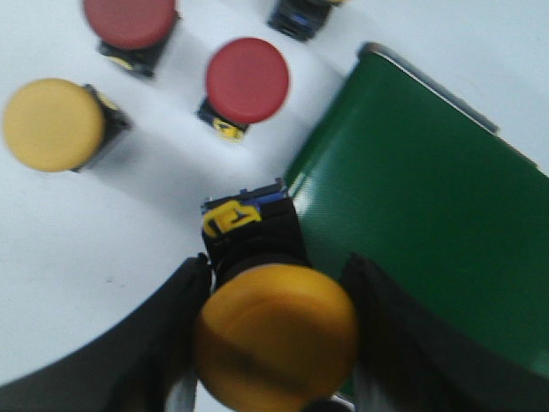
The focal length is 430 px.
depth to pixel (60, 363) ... 7 centimeters.
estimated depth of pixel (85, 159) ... 18 centimeters.
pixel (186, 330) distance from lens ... 10 centimeters.
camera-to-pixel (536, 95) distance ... 30 centimeters.
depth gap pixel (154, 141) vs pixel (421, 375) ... 18 centimeters.
